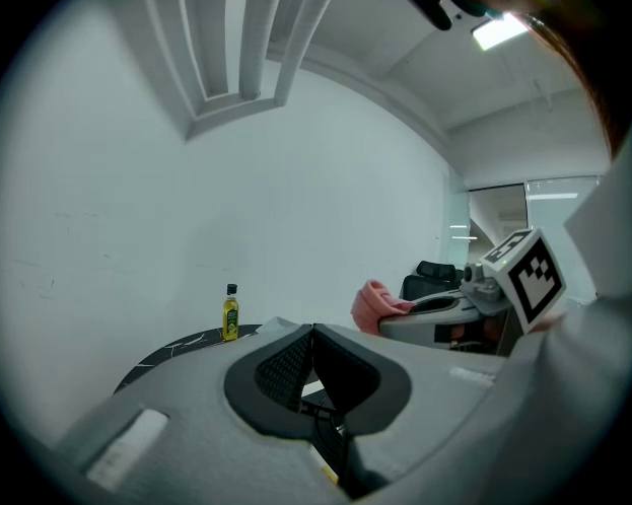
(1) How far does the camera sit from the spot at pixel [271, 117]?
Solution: about 77.3 centimeters
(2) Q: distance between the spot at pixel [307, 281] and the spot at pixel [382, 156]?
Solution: about 119.4 centimeters
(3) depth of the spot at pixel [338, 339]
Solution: about 8.3 centimeters
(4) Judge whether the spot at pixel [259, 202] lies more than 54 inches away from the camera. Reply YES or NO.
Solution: NO
